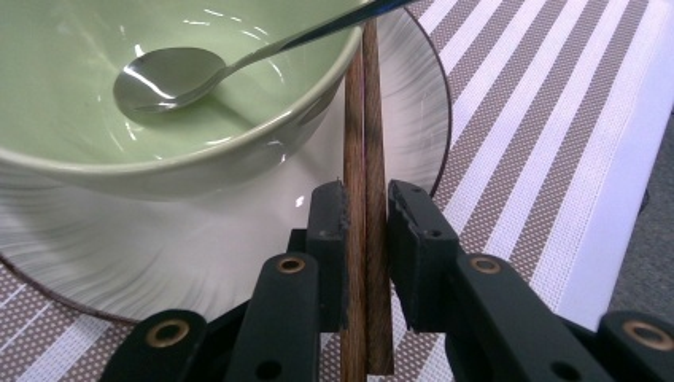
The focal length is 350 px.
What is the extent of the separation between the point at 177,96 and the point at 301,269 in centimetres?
10.5

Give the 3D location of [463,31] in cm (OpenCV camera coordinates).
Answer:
(7.5, -9.3, 20.2)

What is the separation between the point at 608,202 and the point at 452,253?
0.143 m

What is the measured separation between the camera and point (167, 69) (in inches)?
5.67

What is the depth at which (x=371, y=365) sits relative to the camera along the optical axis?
7.7 centimetres

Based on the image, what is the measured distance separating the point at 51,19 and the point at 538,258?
21.3 centimetres

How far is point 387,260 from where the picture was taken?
88 millimetres

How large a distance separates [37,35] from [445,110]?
150mm

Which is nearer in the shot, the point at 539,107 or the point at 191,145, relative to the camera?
the point at 191,145

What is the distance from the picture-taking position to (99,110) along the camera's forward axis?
5.35 inches

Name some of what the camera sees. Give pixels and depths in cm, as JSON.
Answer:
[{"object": "spoon", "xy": [166, 83], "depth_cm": 14.1}, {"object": "chopsticks", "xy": [363, 198], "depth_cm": 9.3}, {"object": "green bowl", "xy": [158, 144], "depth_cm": 13.8}]

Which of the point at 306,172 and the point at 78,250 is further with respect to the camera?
the point at 306,172

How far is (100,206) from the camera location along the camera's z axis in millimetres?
129

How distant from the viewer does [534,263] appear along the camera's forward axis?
0.489 feet

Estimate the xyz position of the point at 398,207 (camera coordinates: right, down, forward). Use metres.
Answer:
(0.015, 0.004, 0.085)

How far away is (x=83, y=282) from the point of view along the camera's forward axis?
103 mm

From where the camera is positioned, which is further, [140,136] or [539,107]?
[539,107]

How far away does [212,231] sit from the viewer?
5.27 inches
